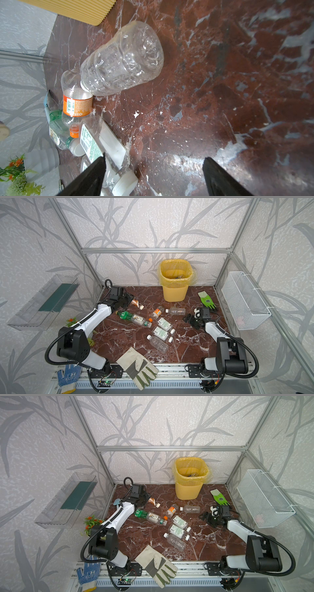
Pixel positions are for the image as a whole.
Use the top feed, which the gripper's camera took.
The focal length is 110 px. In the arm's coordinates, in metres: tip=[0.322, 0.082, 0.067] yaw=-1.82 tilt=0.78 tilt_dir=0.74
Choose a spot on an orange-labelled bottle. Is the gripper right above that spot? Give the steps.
Orange-labelled bottle: at (76, 105)
Spot straight below the gripper: (181, 138)
Offset right in the picture ≈ -0.216 m
Offset up in the picture ≈ 0.027 m
Picture right, in the arm's axes = (cos(yaw), sin(yaw)) = (cos(-1.82), sin(-1.82)) = (-0.247, -0.969)
Picture up, in the arm's axes = (-sin(yaw), cos(yaw)) = (0.969, -0.247)
Move = offset right · picture right + offset up · picture up = -0.216 · (-0.247, -0.969) + 0.027 · (0.969, -0.247) = (0.080, 0.203) m
Target = tip + move = (0.322, 0.082) + (0.080, 0.203) = (0.402, 0.285) m
Length of the move = √(0.080² + 0.203²) = 0.218 m
Lined up (within 0.02 m)? 0.218 ≥ 0.02, so no
